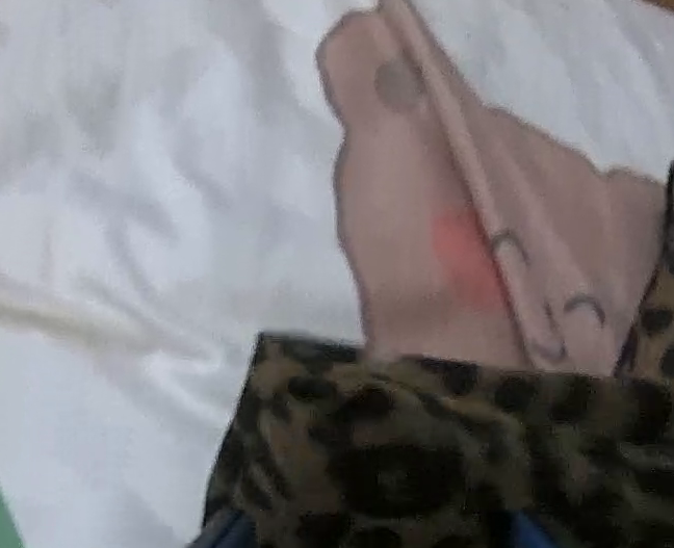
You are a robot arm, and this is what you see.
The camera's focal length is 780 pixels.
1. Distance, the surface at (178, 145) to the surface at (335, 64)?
About 70 mm.
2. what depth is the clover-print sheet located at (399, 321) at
Clover-print sheet not found.
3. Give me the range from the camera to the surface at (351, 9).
About 285 mm.
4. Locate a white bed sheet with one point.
(26, 194)
